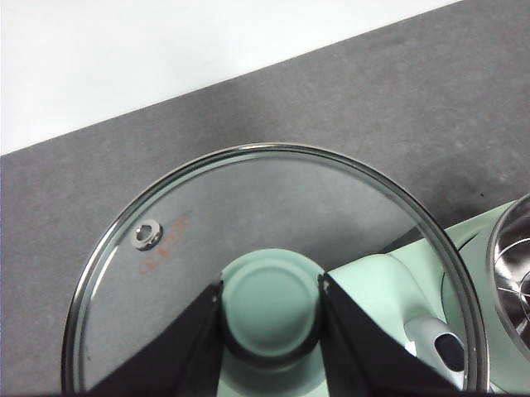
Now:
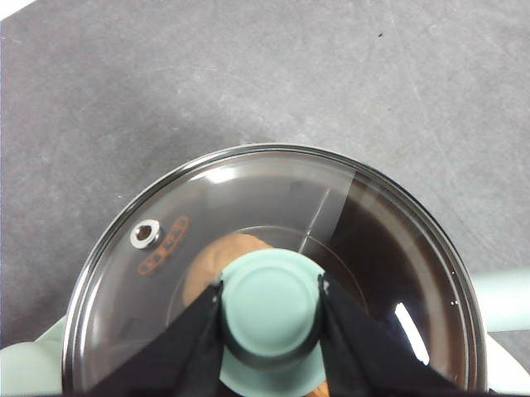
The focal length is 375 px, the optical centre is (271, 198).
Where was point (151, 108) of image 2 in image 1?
[435, 134]
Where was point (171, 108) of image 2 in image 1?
[449, 138]
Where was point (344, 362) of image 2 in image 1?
on the gripper
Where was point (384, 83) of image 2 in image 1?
out of view
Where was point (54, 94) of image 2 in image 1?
[366, 104]
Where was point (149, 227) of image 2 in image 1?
moved
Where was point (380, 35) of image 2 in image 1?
out of view
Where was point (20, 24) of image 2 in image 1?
[346, 47]
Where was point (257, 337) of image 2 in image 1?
moved
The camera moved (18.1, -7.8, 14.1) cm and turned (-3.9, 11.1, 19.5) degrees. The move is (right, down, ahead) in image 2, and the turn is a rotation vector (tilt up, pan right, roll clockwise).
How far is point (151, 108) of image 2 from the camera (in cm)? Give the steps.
In image 1: (435, 134)
Lens distortion: small
With the camera's turn undone = (435, 134) rotated by (3.9, -11.1, -19.5) degrees = (325, 75)
Disparity in x = 325 - 151 = 174 px
Pixels from centre = 325 - 271 = 54 px
Depth = (focal length · move right - pixels from centre · move ahead) / disparity = (375 · 18.1 - 54 · 14.1) / 174 = (6787.5 - 761.4) / 174 = 6026.1 / 174 = 34.6 cm
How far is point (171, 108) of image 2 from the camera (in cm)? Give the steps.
In image 1: (449, 138)
Lens distortion: small
With the camera's turn undone = (449, 138) rotated by (3.9, -11.1, -19.5) degrees = (338, 75)
Disparity in x = 338 - 171 = 167 px
Pixels from centre = 338 - 271 = 67 px
Depth = (focal length · move right - pixels from centre · move ahead) / disparity = (375 · 18.1 - 67 · 14.1) / 167 = (6787.5 - 944.7) / 167 = 5842.8 / 167 = 35.0 cm
